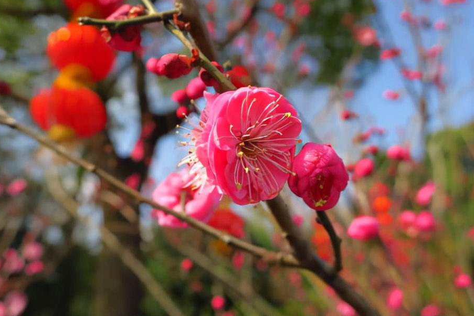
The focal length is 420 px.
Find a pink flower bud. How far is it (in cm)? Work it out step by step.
Location: (318, 176)
Edge pixels: (313, 143), (324, 210)
Apparent size = √((324 − 313)² + (210 − 143)²) = 68 px
Actual size ≈ 1.5 cm
Distance = focal length × actual size / apparent size = 420 × 1.5 / 68 = 9.3 cm
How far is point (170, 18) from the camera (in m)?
0.106
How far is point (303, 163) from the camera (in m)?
0.095
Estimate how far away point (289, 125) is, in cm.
10.0
